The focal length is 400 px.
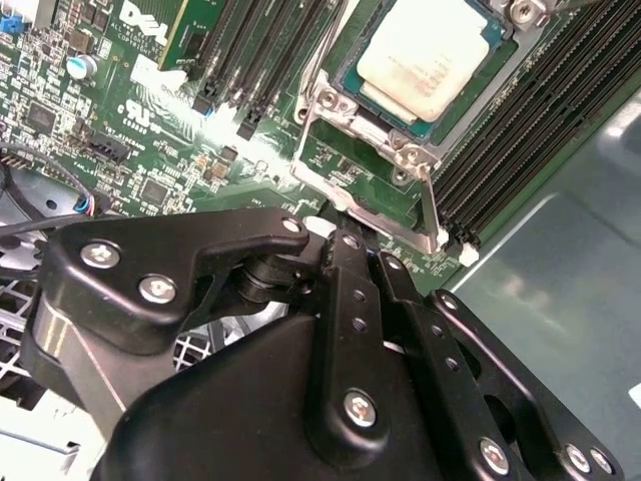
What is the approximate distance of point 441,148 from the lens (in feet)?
0.615

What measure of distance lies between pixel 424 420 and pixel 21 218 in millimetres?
220

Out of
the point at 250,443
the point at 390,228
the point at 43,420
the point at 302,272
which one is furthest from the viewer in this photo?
the point at 43,420

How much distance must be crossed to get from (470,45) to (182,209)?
154 mm

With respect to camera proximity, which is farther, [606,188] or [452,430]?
[606,188]

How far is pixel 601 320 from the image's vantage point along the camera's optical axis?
143mm

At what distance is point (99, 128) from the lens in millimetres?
185

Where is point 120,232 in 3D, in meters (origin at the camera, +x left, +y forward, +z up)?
(0.038, 0.077, 0.001)

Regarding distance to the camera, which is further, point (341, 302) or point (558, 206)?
point (558, 206)

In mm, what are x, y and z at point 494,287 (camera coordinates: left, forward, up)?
(-88, 198, -24)

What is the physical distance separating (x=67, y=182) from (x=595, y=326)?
242 millimetres

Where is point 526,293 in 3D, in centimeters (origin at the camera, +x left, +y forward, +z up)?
(-9.4, 17.9, -2.5)

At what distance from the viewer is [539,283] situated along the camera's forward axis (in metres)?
0.175

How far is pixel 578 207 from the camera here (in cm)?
17.5

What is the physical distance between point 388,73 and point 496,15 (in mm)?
47

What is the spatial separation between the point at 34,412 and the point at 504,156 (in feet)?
0.803

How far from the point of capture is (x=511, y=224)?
0.206 m

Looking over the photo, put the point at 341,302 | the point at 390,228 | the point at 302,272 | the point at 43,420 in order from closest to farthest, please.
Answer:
1. the point at 341,302
2. the point at 302,272
3. the point at 390,228
4. the point at 43,420

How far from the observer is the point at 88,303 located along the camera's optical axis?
64mm

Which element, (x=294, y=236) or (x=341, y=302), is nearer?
(x=341, y=302)

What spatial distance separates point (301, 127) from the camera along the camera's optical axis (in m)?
0.184

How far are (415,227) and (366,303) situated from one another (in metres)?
0.121

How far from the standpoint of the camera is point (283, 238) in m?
0.110
